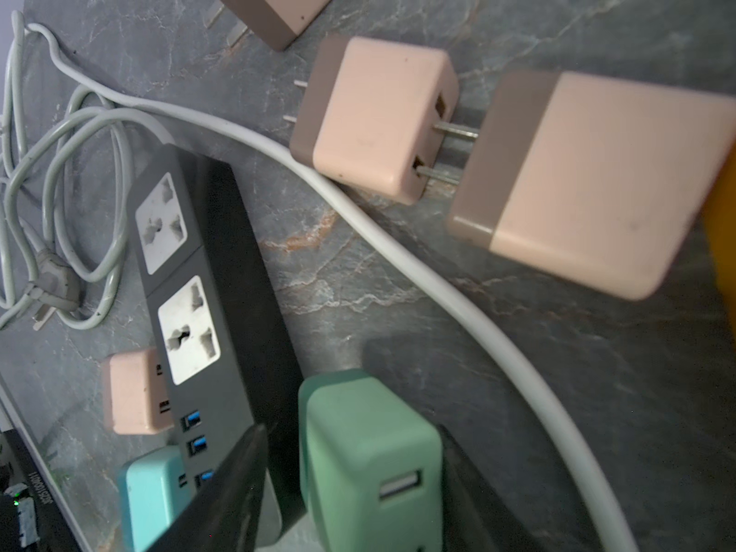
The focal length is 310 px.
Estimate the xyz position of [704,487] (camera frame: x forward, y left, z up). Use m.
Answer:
(0.082, -0.079, -0.047)

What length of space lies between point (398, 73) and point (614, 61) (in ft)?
0.193

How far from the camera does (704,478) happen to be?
0.082m

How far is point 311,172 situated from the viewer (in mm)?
128

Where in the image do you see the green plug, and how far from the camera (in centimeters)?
[371,477], 7.0 centimeters

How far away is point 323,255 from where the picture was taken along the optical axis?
0.432 feet

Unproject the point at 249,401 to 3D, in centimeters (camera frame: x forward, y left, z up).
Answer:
(11.0, 4.3, -4.2)

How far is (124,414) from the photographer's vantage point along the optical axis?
0.510 feet

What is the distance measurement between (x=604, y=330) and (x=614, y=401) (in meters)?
0.017

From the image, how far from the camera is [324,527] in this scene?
0.268 ft

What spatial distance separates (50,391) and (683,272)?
42.8 centimetres

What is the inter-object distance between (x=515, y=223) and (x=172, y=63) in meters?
0.226

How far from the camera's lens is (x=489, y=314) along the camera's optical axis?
0.340ft

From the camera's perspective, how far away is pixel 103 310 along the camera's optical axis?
21.3 centimetres

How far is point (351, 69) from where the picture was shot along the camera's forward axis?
0.096m

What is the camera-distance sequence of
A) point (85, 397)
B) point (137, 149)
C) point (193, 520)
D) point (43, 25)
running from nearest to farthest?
point (193, 520), point (137, 149), point (85, 397), point (43, 25)

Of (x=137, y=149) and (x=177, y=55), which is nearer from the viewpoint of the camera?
(x=177, y=55)

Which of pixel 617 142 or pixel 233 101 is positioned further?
pixel 233 101
